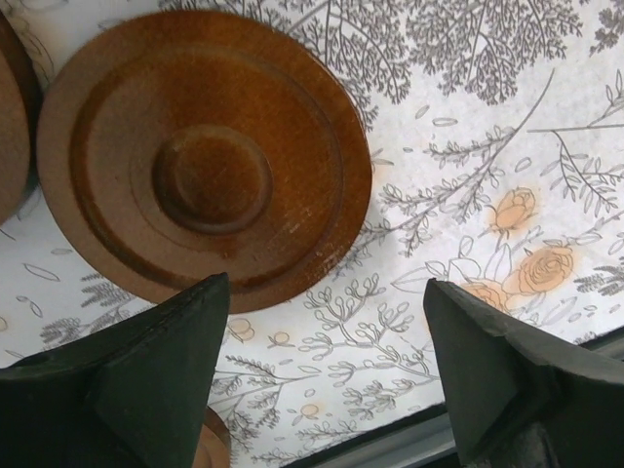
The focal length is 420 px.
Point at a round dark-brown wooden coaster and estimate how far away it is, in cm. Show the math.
Pixel: (204, 155)
Endpoints: (38, 137), (370, 182)
Size in the image = √((370 − 38)² + (182 − 137)²) = 335 px
Physical size ≈ 10.7 cm
Depth = focal length × physical size / size in the image = 420 × 10.7 / 335 = 13.4 cm
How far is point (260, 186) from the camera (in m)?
0.15
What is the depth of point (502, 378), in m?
0.09
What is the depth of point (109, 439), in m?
0.07
